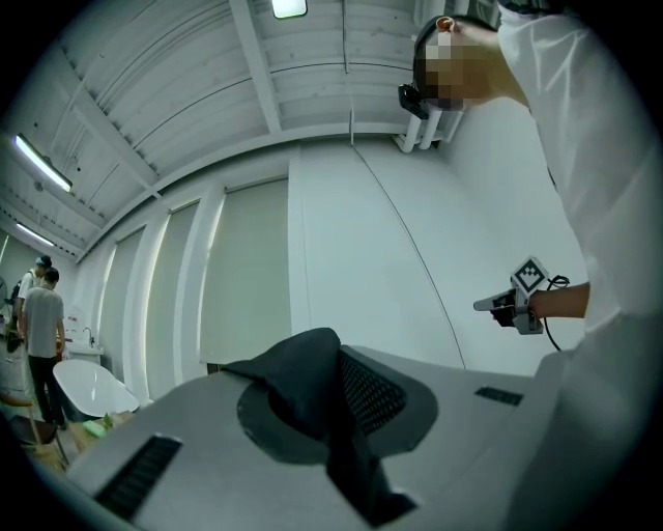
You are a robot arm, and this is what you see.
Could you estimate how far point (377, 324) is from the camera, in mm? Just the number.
745
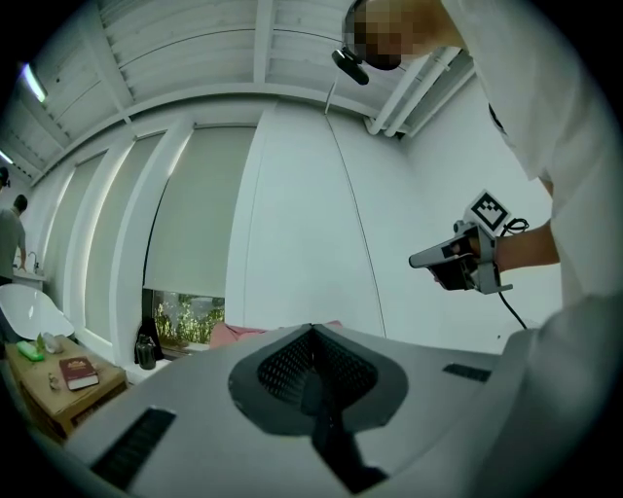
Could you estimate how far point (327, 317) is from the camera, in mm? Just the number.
750
